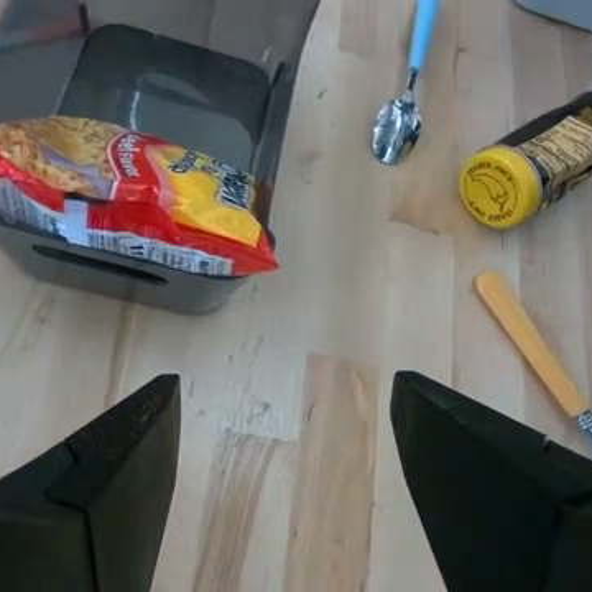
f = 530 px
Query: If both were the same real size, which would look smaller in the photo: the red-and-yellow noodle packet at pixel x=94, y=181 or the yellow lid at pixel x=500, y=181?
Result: The yellow lid.
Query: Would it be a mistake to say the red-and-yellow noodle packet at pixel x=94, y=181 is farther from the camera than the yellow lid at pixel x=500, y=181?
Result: Yes.
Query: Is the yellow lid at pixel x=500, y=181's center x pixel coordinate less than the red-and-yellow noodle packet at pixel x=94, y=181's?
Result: No.
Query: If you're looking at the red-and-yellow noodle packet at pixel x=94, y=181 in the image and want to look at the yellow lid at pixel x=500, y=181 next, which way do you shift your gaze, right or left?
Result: Right.
